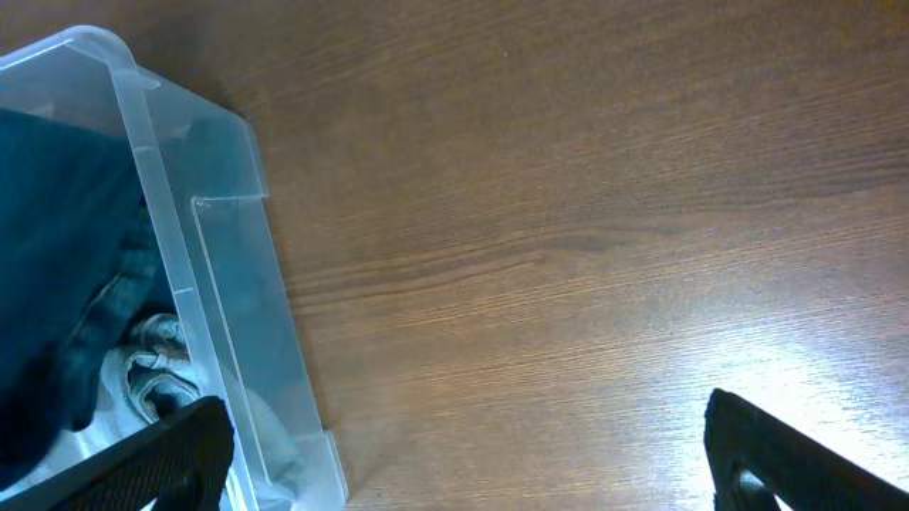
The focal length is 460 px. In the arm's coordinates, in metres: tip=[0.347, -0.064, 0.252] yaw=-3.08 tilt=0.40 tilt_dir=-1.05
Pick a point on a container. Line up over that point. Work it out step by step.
Container: at (74, 80)
Spot straight below the gripper: (515, 277)
Gap right in the picture ≈ -0.262 m
Gap up in the picture ≈ 0.126 m
Picture right, in the arm's axes = (cos(yaw), sin(yaw)) = (cos(-3.08), sin(-3.08)) = (-0.998, -0.062)
Picture up, in the arm's axes = (-sin(yaw), cos(yaw)) = (0.062, -0.998)
Move = gap right × picture right + gap up × picture up = -0.262 × (-0.998, -0.062) + 0.126 × (0.062, -0.998) = (0.269, -0.110) m
New position = tip + move = (0.347, -0.064) + (0.269, -0.110) = (0.616, -0.174) m
Length of the move = √(0.269² + (-0.110)²) = 0.291 m
Lined up to begin with (within 0.02 m)? 0.291 ≥ 0.02, so no
